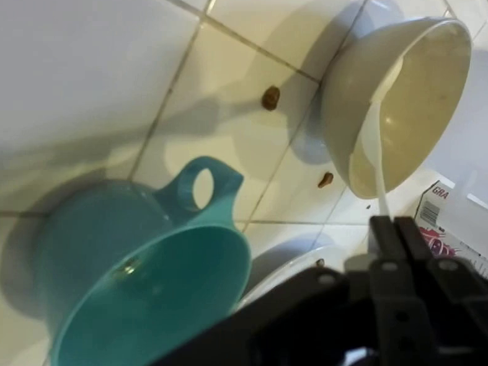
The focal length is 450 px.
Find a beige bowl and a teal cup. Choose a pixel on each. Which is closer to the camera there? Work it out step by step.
Beige bowl: at (436, 90), depth ≈ 33.4 cm
Teal cup: at (149, 242), depth ≈ 17.6 cm
Compare the depths: 17.6 < 33.4
Answer: teal cup
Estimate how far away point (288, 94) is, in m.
0.29
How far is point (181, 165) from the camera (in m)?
0.25
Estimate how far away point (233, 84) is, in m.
0.25
